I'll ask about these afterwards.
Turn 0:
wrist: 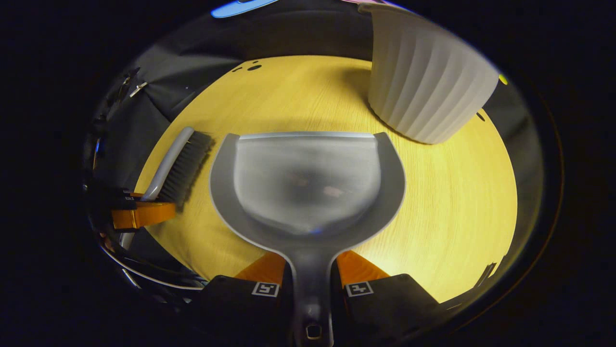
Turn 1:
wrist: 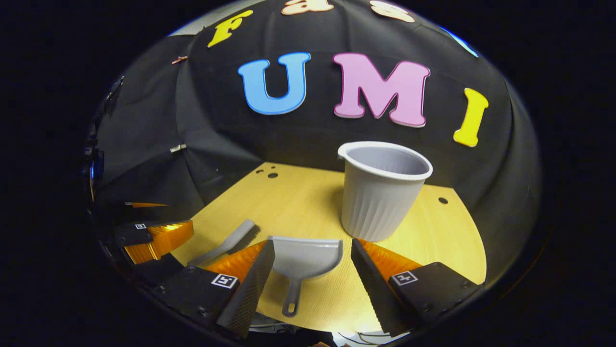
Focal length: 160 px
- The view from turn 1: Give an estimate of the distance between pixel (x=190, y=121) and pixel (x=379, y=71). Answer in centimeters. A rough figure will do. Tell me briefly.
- Roughly 94 cm in a straight line.
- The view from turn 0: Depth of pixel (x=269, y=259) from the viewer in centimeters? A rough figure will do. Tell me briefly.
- 10 cm from the camera.
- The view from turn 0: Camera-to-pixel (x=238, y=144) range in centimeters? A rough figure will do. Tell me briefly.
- Depth: 18 cm.
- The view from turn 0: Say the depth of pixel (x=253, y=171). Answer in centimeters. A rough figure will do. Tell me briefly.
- Roughly 17 cm.
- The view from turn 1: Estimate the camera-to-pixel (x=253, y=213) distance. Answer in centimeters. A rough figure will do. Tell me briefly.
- Estimated at 57 cm.
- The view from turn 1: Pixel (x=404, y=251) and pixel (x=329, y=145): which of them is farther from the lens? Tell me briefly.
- Pixel (x=329, y=145) is further.
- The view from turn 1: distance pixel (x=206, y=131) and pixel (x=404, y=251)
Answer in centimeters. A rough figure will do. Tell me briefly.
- They're about 109 cm apart.
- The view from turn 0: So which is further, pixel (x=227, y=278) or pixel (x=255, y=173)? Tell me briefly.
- Pixel (x=255, y=173), it's more distant.
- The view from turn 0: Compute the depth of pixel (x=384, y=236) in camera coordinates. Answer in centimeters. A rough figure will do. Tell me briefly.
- Depth: 16 cm.
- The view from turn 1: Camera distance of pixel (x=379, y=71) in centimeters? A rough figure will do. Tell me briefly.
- Its depth is about 34 cm.
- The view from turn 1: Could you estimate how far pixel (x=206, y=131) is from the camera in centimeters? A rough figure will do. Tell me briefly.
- The camera is 70 cm from pixel (x=206, y=131).
